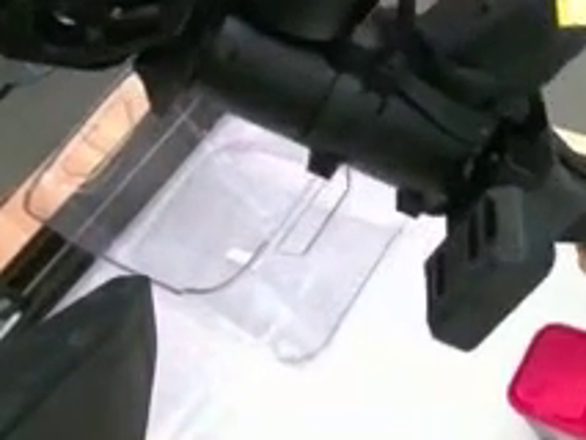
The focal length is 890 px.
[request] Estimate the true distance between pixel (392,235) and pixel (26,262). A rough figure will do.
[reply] Estimated: 359 mm.
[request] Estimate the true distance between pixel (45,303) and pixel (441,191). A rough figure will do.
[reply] Estimated: 499 mm.
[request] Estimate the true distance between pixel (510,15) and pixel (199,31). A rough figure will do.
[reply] Estimated: 113 mm.
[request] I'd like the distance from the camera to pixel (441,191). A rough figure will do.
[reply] It's roughly 356 mm from the lens.
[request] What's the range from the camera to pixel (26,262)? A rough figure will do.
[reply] I'd say 805 mm.
